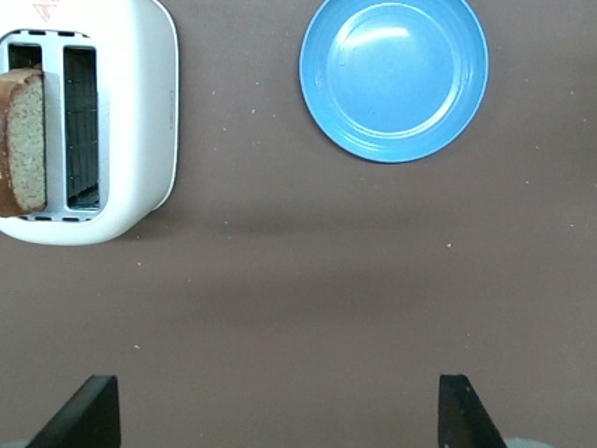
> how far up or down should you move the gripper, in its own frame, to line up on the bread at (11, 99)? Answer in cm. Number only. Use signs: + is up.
10
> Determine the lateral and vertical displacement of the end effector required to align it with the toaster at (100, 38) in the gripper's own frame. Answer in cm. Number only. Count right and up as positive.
[-16, 15]
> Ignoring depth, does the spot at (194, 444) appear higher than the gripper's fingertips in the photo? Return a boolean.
False
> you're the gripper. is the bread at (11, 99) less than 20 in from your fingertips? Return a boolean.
True
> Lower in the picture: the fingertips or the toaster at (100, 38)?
The fingertips
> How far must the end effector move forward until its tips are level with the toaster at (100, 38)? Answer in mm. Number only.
266
